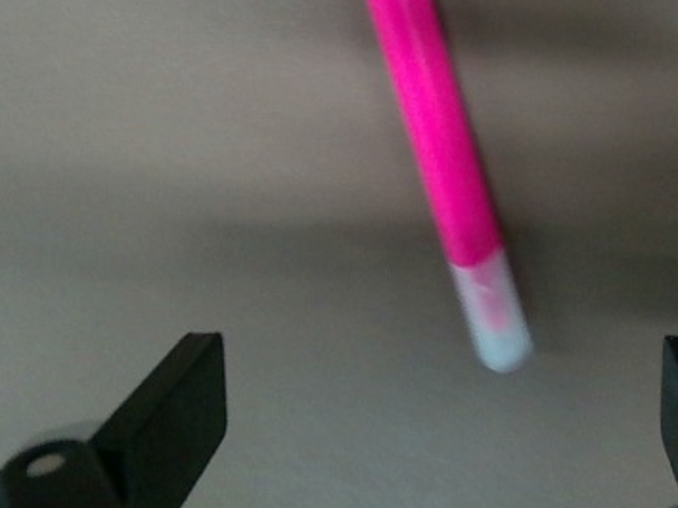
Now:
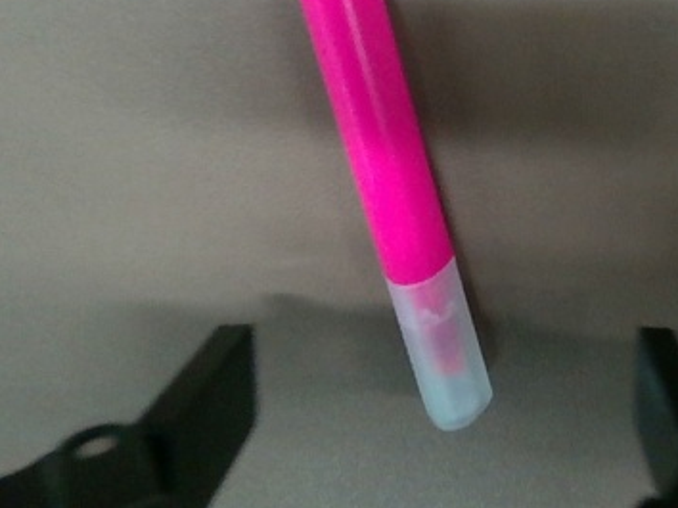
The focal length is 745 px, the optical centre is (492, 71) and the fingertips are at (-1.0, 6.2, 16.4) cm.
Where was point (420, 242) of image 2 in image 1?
[475, 232]
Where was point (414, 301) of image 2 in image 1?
[471, 278]
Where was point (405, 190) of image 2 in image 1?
[465, 194]
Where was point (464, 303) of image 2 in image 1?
[506, 267]
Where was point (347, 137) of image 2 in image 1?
[423, 161]
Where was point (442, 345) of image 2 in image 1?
[491, 309]
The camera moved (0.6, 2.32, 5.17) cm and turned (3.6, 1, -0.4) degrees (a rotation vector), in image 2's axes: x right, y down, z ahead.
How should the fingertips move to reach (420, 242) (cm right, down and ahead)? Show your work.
In image 1: (475, 232)
Lens distortion: small
Corrected for the turn = (475, 232) rotated by (-3.6, -1, 0.4) degrees = (460, 282)
Disparity in x = 460 - 420 = 40 px
Pixels from centre = 460 - 492 = -32 px
Depth = (focal length * move right - pixels from centre * move ahead) / disparity = (745 * 0.6 - (-32) * 5.17) / 40 = (447 - (-165.44)) / 40 = 612.44 / 40 = 15.3 cm
Right of the camera = (x - centre x) * depth / focal length = (420 - 492) * 15.3 / 745 = -1.5 cm
Down from the camera = (y - centre y) * depth / focal length = (242 - 71) * 15.3 / 745 = 3.5 cm
Offset = (right, down, depth) - fingertips = (-1.5, 3.5, 15.3) - (-1.0, 6.2, 16.4) = (-0.5, -2.7, -1.1) cm
Is that point where the fingertips would close? no
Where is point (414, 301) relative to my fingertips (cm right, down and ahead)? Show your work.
In image 1: (471, 278)
Lens distortion: small
Corrected for the turn = (471, 278) rotated by (-3.6, -1, 0.4) degrees = (456, 329)
Disparity in x = 456 - 414 = 42 px
Pixels from centre = 456 - 492 = -36 px
Depth = (focal length * move right - pixels from centre * move ahead) / disparity = (745 * 0.6 - (-36) * 5.17) / 42 = (447 - (-186.12)) / 42 = 633.12 / 42 = 15.1 cm
Right of the camera = (x - centre x) * depth / focal length = (414 - 492) * 15.1 / 745 = -1.6 cm
Down from the camera = (y - centre y) * depth / focal length = (301 - 71) * 15.1 / 745 = 4.7 cm
Offset = (right, down, depth) - fingertips = (-1.6, 4.7, 15.1) - (-1.0, 6.2, 16.4) = (-0.6, -1.5, -1.3) cm
Is that point where the fingertips would close? maybe
